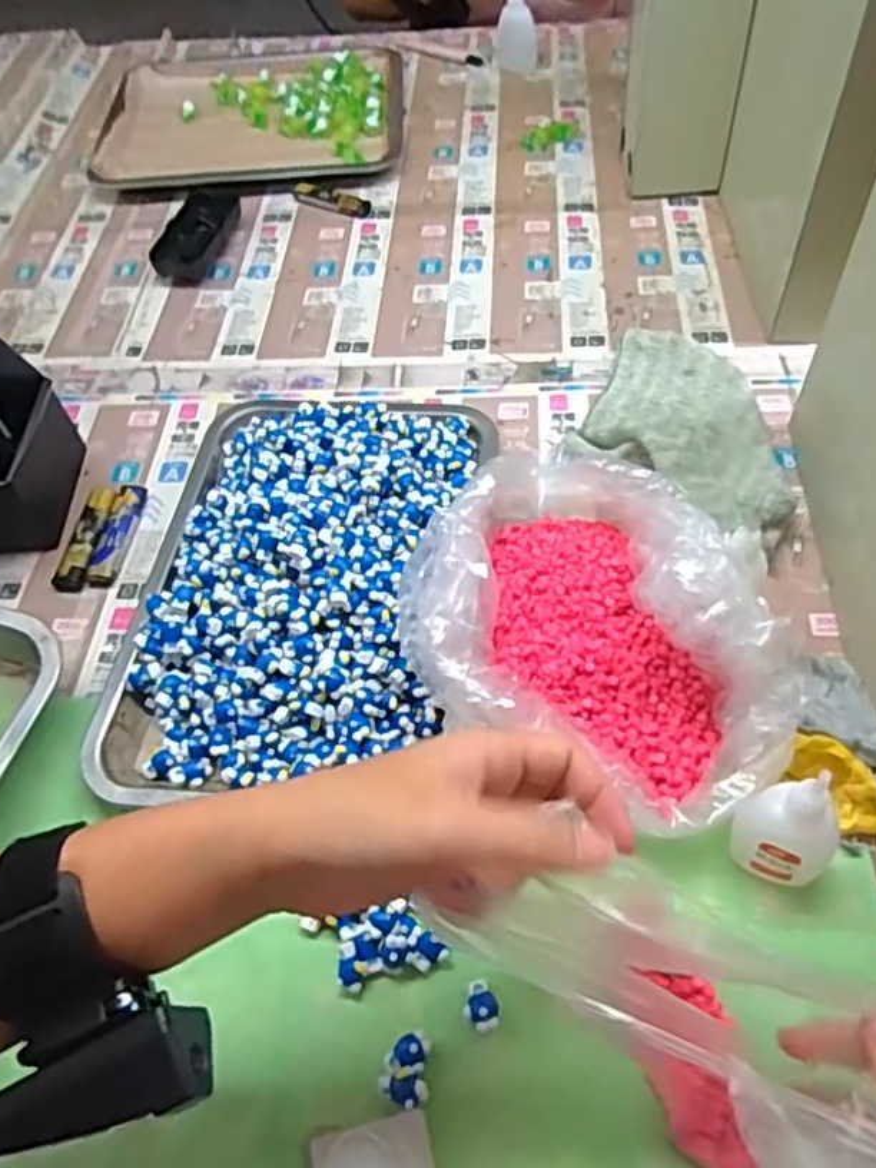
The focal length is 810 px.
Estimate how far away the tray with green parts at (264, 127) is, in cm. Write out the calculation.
Opposite edges: (99, 133), (402, 111)
True size ≈ 33.0 cm
Size in pixels = √((402 - 99)² + (133 - 111)²) = 304 px
Depth = focal length × true size / size in pixels = 810 × 33.0 / 304 = 87.9 cm
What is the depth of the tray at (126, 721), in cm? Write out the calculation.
Opposite edges: (456, 403), (96, 800)
True size ≈ 34.0 cm
Size in pixels = √((456 - 96)² + (800 - 403)²) = 536 px
Depth = focal length × true size / size in pixels = 810 × 34.0 / 536 = 51.4 cm
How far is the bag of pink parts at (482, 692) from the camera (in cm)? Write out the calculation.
Opposite edges: (416, 546), (792, 753)
True size ≈ 24.0 cm
Size in pixels = √((792 - 416)² + (753 - 546)²) = 429 px
Depth = focal length × true size / size in pixels = 810 × 24.0 / 429 = 45.3 cm
